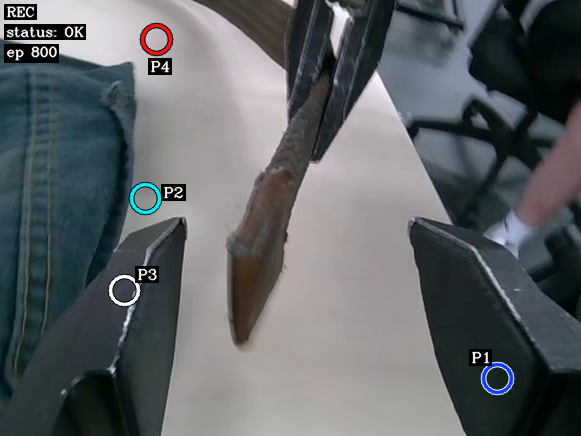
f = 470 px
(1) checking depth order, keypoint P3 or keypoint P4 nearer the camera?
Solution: Keypoint P3
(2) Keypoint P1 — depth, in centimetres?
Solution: 6.8 cm
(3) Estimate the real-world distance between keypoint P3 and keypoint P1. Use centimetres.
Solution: 5.3 cm
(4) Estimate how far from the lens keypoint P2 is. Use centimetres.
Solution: 23.0 cm
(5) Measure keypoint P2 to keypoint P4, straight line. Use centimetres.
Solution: 14.7 cm
